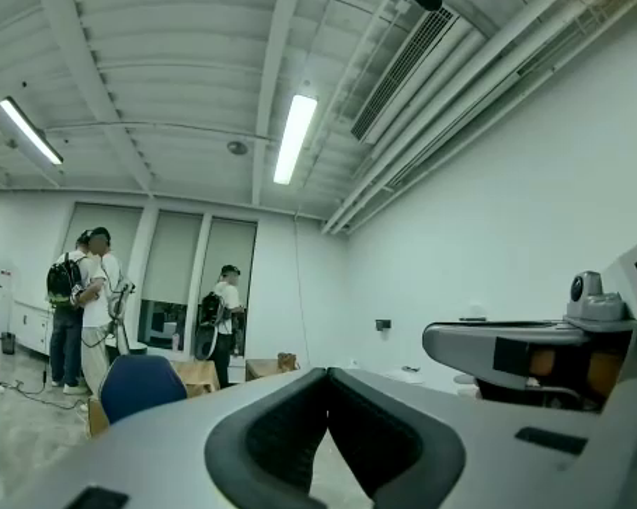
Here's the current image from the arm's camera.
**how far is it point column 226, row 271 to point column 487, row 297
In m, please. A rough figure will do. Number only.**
3.1

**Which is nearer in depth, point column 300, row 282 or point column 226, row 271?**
point column 226, row 271

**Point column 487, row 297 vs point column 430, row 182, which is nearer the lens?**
point column 487, row 297

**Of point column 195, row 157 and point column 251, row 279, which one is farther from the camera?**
point column 251, row 279

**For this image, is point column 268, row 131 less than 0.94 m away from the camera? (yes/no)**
no

